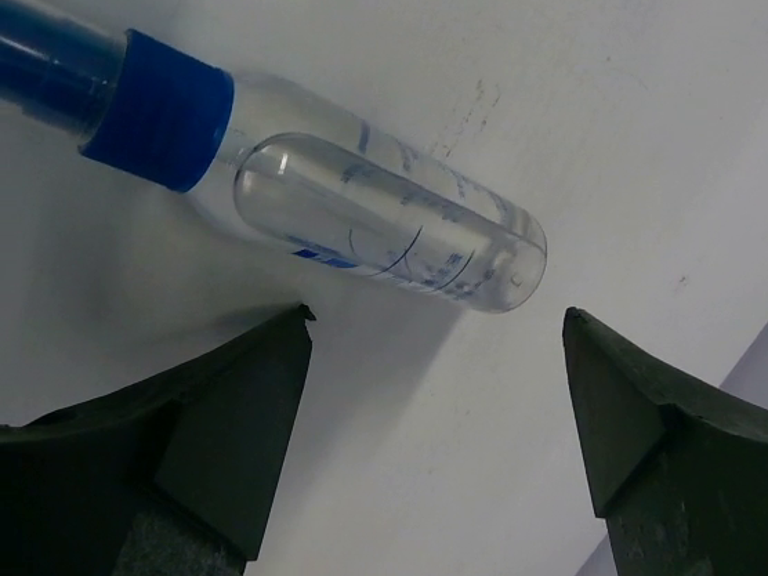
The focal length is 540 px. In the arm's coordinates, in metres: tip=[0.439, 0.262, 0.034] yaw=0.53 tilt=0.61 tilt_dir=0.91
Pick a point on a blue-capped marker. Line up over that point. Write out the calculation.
Blue-capped marker: pixel (373, 218)
Where the gripper would land: (398, 279)
Error right in the picture ≈ -0.015 m
Error up in the picture ≈ 0.040 m
Picture right, in the arm's axes = (cos(yaw), sin(yaw)) = (cos(0.53), sin(0.53)) = (0.863, 0.506)
Picture up, in the arm's axes = (-sin(yaw), cos(yaw)) = (-0.506, 0.863)
Move = error right × picture right + error up × picture up = -0.015 × (0.863, 0.506) + 0.040 × (-0.506, 0.863) = (-0.033, 0.027) m
New position = tip + move = (0.439, 0.262) + (-0.033, 0.027) = (0.406, 0.289) m
Distance to move = √((-0.033)² + 0.027²) = 0.043 m
Lined up before the move (within 0.02 m)? 0.043 ≥ 0.02, so no
